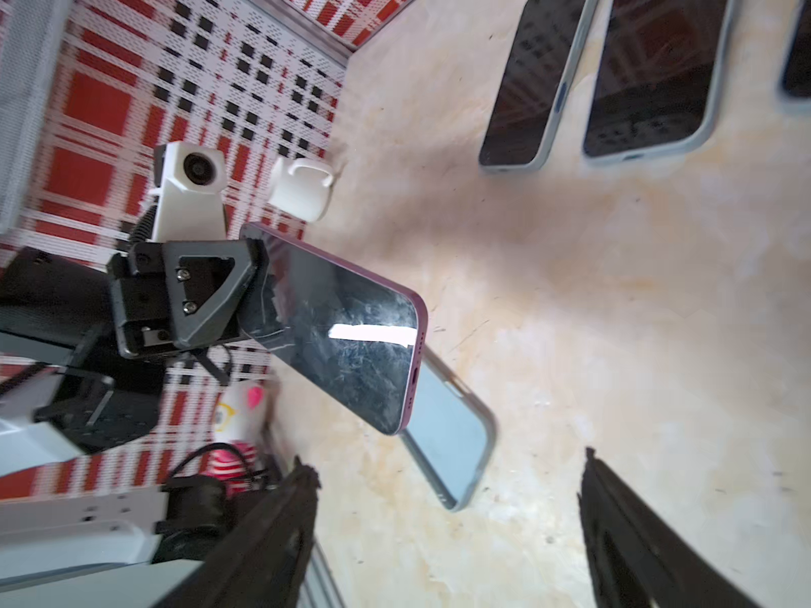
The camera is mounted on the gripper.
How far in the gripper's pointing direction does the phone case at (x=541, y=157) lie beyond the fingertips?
Something like 21.7 cm.
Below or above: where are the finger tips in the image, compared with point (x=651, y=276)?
In the image, the finger tips are below point (x=651, y=276).
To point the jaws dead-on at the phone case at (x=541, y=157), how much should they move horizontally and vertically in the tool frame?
Move the gripper 7.5 cm to the right and 5.9 cm up.
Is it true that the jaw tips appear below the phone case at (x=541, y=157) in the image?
Yes.
